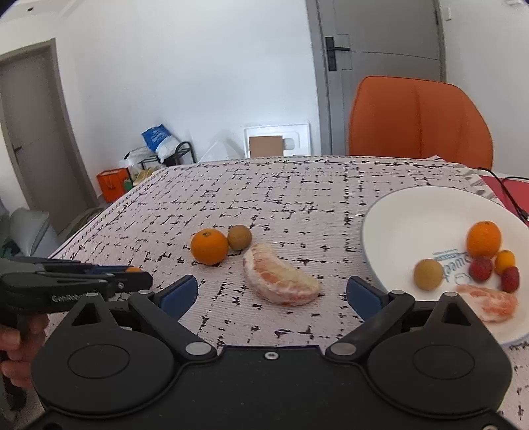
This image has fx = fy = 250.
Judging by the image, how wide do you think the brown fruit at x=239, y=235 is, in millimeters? 26 mm
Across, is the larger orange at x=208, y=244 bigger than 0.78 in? yes
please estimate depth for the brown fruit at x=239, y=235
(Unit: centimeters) 25.6 cm
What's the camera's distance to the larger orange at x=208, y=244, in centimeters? 23.7 cm
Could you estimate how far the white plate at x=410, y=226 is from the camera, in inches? 9.1 in
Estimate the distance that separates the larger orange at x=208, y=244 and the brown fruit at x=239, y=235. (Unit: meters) 0.036 m
